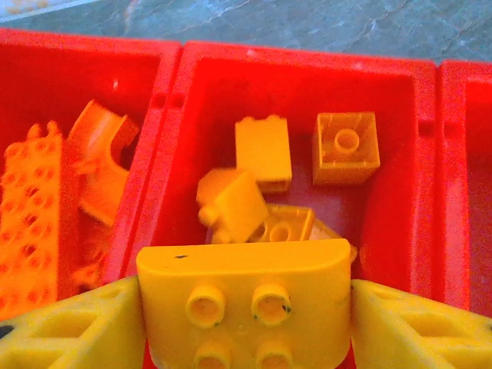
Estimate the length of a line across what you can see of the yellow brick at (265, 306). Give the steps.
Actual span ≈ 5.7 cm
Opposite edges: (144, 311), (349, 303)
Apparent span = sqrt((349 - 144)^2 + (311 - 303)^2) = 205 px
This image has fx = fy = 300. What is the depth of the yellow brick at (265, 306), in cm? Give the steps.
Distance from the camera = focal length * actual span / apparent span = 300 * 5.7 / 205 = 8.3 cm
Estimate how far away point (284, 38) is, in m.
0.238
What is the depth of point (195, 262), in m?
0.082
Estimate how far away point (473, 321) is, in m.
0.066
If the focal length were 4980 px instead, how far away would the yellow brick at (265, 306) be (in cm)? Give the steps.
Distance from the camera = focal length * actual span / apparent span = 4980 * 5.7 / 205 = 138.5 cm
